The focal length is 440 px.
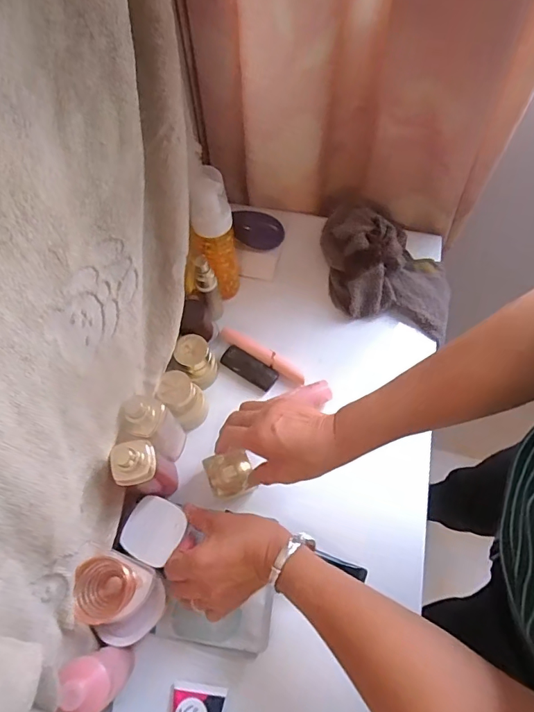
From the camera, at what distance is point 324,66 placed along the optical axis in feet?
1.621

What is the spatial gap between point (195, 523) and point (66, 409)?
186 mm

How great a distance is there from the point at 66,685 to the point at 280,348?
1.301ft

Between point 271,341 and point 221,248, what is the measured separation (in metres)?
0.139

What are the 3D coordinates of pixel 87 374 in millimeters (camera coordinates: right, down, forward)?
(-136, 14, 332)

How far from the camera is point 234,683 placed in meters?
0.444

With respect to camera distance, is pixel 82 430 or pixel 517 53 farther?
pixel 517 53

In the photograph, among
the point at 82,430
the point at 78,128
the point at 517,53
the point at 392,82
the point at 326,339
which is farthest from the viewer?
the point at 326,339

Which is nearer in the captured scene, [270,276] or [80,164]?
[80,164]

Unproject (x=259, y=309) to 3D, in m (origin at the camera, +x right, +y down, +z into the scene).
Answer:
(-0.010, -0.063, 0.601)

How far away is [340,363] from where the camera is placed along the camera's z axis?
1.901 ft

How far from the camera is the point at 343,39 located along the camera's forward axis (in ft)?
1.590

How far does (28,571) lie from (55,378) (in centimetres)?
13.6

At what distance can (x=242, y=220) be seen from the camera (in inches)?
22.54

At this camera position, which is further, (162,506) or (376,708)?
(162,506)

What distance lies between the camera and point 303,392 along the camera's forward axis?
52.1cm

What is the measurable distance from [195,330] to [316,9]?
355 millimetres

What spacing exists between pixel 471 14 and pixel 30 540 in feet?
1.850

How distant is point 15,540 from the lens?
0.279 meters

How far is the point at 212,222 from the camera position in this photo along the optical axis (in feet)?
1.562

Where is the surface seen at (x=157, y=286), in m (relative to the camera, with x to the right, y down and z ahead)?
(-0.106, -0.067, 0.427)

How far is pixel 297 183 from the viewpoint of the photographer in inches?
24.15

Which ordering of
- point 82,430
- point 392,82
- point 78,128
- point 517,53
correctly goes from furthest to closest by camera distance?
1. point 392,82
2. point 517,53
3. point 82,430
4. point 78,128
